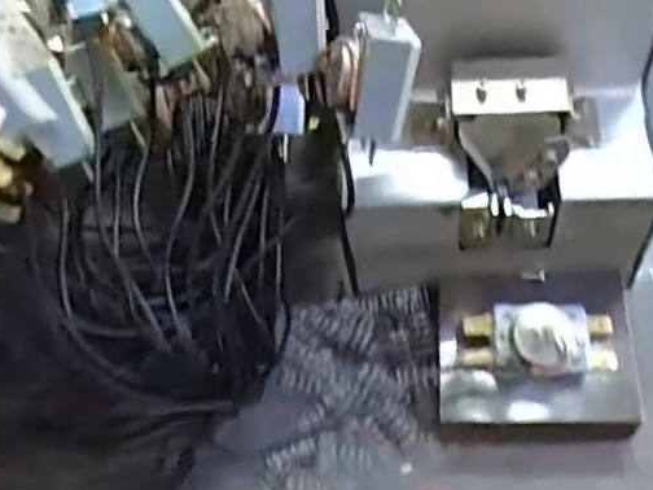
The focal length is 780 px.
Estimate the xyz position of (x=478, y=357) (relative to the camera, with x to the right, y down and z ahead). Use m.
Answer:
(0.063, 0.046, 0.318)

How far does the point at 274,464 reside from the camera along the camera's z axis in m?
0.322

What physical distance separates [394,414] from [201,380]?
0.267 ft

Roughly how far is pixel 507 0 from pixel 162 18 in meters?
0.132

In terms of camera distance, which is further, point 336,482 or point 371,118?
point 336,482

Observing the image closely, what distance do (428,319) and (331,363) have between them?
4.7 cm

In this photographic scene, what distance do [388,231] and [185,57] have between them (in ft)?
0.348

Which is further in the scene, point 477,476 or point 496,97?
point 477,476

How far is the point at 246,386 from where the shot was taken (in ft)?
1.106

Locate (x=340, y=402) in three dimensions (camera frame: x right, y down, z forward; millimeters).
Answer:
(6, 67, 334)

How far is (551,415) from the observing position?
30.4 cm

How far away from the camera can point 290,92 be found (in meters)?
0.326

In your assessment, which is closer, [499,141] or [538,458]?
[499,141]

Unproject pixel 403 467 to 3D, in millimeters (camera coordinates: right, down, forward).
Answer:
(32, 92, 321)

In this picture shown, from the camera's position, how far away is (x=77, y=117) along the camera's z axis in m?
0.306

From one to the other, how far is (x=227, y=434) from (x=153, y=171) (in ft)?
0.374

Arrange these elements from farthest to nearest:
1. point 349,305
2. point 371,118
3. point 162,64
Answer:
point 349,305
point 162,64
point 371,118

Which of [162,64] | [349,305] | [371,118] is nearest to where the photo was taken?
[371,118]

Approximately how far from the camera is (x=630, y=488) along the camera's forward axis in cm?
30.8

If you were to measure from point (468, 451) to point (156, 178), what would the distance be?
174mm

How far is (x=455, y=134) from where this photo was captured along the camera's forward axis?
293 mm

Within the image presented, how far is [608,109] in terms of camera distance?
0.308m

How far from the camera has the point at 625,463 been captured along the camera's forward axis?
0.312 m
